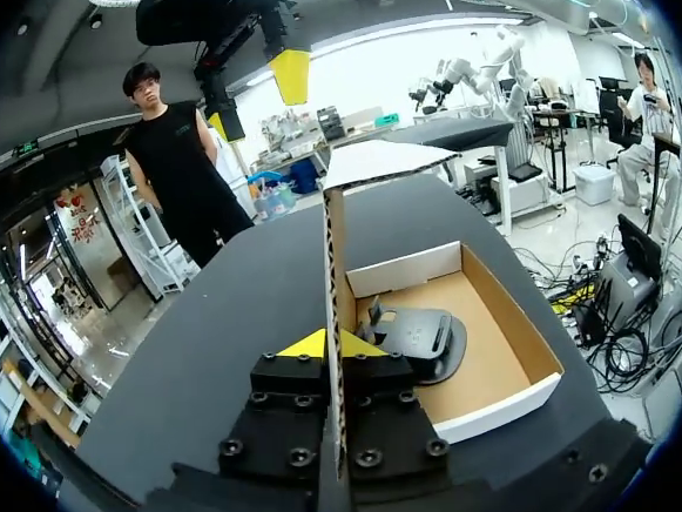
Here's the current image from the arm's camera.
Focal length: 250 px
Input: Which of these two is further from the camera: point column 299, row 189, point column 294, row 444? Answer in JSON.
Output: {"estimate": "point column 299, row 189"}
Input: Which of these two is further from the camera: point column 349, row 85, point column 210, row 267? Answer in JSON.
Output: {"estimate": "point column 349, row 85"}
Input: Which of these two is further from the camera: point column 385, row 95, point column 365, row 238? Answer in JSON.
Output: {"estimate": "point column 385, row 95"}
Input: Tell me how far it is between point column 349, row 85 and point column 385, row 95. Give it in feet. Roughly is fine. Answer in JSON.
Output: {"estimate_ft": 2}
